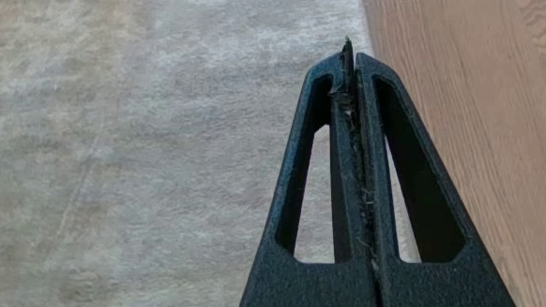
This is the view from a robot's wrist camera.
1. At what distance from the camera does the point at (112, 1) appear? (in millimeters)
1124 millimeters
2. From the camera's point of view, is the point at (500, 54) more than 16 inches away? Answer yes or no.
yes
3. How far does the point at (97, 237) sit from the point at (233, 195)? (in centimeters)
19.4 centimeters
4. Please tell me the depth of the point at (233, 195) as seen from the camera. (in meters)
0.872 meters
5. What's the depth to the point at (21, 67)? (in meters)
1.049 meters
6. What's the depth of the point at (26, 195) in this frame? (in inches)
35.6 inches
